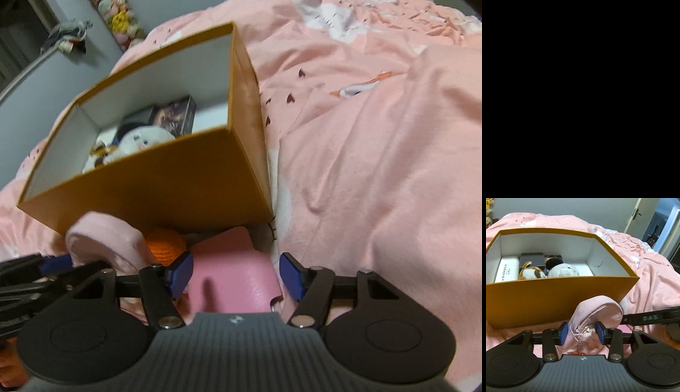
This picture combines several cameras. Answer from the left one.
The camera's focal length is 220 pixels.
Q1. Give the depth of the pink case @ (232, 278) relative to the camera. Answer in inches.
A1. It's about 7.2 in away.

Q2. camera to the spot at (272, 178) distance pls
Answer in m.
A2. Roughly 0.202 m from the viewpoint.

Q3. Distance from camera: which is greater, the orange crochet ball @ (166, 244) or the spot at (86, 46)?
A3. It's the spot at (86, 46).

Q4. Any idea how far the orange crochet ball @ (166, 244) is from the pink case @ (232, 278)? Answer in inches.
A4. About 2.5 in apart.

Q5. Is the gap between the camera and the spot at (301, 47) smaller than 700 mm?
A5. Yes.

